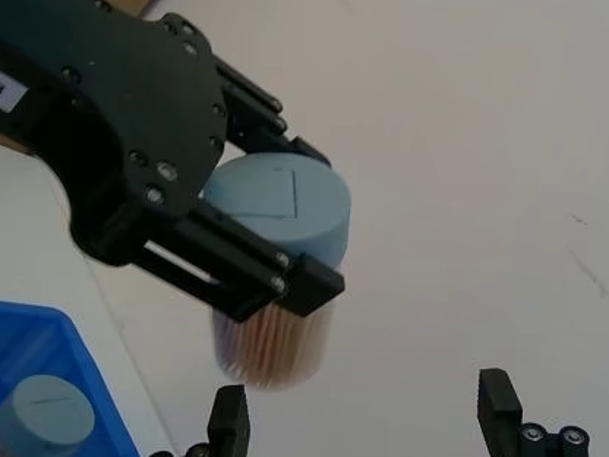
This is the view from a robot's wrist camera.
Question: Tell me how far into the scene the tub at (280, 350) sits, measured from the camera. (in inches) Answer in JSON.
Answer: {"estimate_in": 8.2}

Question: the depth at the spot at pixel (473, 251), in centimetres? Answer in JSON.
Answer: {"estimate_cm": 42.0}

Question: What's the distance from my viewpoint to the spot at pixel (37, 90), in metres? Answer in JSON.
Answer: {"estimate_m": 0.136}

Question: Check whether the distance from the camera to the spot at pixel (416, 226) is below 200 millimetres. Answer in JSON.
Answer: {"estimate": false}

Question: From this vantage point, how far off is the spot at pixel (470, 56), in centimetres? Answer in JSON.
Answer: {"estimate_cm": 46.3}

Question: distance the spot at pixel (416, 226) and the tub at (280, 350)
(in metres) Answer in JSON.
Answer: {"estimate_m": 0.265}

